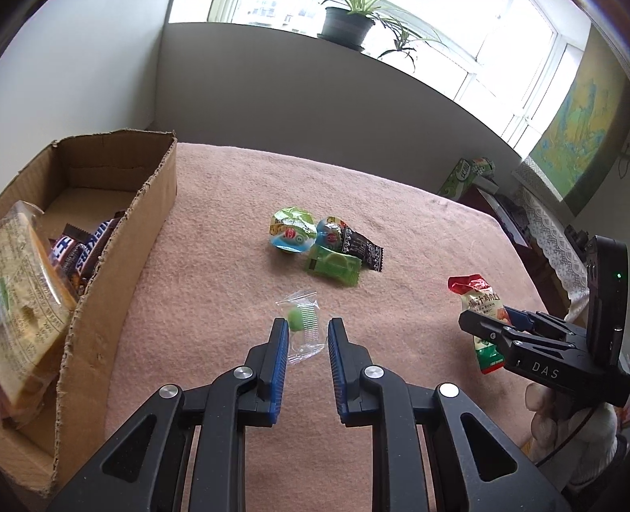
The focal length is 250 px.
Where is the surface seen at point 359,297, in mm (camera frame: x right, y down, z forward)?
(36, 34, 199)

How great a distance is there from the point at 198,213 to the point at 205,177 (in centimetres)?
5.7

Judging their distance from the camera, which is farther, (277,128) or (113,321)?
(277,128)

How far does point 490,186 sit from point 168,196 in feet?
3.549

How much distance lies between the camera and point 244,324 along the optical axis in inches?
5.97

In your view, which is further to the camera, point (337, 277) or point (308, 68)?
point (308, 68)

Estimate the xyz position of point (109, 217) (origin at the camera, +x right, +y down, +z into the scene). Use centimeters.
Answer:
(-18.0, -3.6, 16.0)

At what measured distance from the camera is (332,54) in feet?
1.661

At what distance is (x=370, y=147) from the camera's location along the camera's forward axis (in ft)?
2.498

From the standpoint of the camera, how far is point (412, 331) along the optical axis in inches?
7.52

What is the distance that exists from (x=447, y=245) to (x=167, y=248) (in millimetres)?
324

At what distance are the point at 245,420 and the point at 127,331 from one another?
0.110m

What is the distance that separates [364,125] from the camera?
2.283 ft

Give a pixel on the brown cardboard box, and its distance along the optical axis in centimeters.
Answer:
(148, 227), 13.9 centimeters

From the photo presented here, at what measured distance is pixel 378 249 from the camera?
23.8 centimetres

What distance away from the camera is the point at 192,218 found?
195 mm

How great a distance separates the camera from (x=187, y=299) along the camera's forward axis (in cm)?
14.8

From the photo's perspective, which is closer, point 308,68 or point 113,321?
point 113,321

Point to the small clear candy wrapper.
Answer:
(300, 325)
